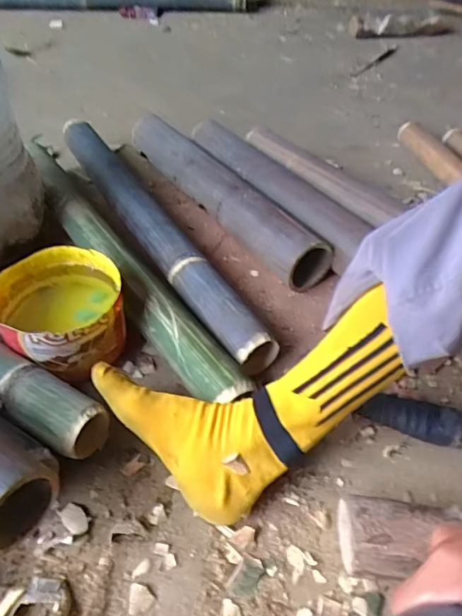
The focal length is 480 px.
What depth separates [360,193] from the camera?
2.442 feet

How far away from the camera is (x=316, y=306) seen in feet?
2.268

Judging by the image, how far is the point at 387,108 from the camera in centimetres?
116.9

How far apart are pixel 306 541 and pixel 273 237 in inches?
15.52

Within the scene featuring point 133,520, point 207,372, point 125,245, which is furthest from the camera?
point 125,245

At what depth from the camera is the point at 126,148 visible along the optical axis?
1.007 metres

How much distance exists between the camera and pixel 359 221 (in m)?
0.705

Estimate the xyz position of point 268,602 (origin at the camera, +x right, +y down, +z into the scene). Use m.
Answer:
(0.034, 0.268, 0.438)

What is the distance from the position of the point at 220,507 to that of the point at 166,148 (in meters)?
0.631

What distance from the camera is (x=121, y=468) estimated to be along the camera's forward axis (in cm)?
52.2

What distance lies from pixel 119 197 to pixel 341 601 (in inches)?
24.89

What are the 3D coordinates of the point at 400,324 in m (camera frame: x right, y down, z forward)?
(0.152, 0.015, 0.431)

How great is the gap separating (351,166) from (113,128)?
528 millimetres

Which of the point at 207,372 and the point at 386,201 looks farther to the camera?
the point at 386,201

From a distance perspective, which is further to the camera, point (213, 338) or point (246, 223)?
point (246, 223)

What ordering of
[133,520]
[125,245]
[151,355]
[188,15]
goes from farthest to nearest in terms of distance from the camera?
1. [188,15]
2. [125,245]
3. [151,355]
4. [133,520]

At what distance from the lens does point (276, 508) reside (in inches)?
19.52

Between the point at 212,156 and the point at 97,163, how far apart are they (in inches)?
8.07

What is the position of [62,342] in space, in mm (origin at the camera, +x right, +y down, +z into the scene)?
(-188, 39, 537)

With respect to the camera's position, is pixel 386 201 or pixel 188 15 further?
pixel 188 15

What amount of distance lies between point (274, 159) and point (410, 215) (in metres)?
0.439

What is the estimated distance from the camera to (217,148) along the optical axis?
0.862 m

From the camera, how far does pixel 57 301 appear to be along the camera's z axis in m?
0.672
